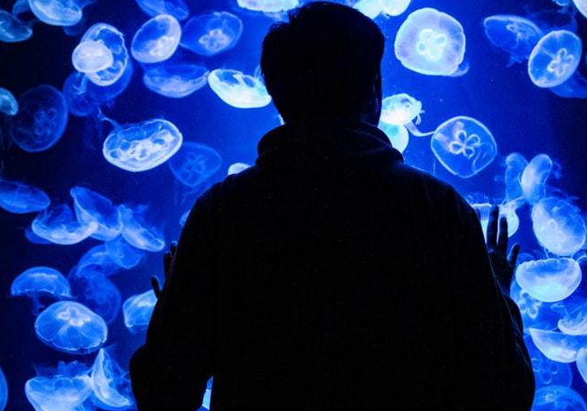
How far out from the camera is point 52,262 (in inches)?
147

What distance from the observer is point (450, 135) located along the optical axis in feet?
11.9

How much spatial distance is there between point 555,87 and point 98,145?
109 inches

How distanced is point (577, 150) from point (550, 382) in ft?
4.67

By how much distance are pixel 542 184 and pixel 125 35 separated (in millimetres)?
2645

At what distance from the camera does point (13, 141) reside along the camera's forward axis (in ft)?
12.1

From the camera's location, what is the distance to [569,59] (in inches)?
143

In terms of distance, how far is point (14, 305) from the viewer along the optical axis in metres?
3.73

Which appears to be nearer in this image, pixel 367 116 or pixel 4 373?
pixel 367 116

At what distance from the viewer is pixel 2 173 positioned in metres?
3.66

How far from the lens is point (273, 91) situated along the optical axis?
1574 mm

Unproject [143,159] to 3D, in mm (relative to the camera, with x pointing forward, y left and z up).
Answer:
(3690, 888, 273)

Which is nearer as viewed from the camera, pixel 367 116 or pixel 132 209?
pixel 367 116

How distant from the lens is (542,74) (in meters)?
3.65

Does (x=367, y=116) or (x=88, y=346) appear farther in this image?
(x=88, y=346)

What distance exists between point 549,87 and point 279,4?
1.70 m

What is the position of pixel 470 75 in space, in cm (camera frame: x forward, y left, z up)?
(367, -106, 79)

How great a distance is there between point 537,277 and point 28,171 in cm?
305

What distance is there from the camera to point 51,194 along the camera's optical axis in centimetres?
368

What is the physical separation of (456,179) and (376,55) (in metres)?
2.36

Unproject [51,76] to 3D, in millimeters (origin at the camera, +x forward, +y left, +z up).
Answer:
(3677, 1427, 769)
